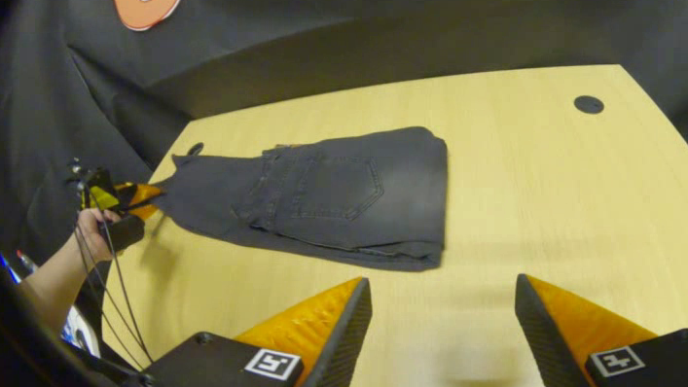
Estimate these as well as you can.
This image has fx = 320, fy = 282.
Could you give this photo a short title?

Folding dark jeans with grippers

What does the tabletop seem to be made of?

It looks like pale wood or a wood-effect laminate.

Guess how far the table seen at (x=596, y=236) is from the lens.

The range from the camera to the table seen at (x=596, y=236) is 23.0 cm.

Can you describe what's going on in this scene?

A pair of dark jeans lies partly folded on a light wooden table, with black fabric hanging behind it. On the left, a hand holds a gripper with orange fingers at one end of the jeans. Another gripper's two orange and black fingers reach in from the bottom of the view.

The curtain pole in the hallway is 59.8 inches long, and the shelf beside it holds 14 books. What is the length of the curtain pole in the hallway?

The curtain pole in the hallway is 59.8 inches long.

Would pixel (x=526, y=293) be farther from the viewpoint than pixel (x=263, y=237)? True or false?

false

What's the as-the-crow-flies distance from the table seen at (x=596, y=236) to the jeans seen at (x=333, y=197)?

The segment joining the table seen at (x=596, y=236) and the jeans seen at (x=333, y=197) has a length of 28.8 cm.

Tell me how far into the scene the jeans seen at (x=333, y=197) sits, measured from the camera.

Measured from the camera, the jeans seen at (x=333, y=197) are 35.8 cm away.

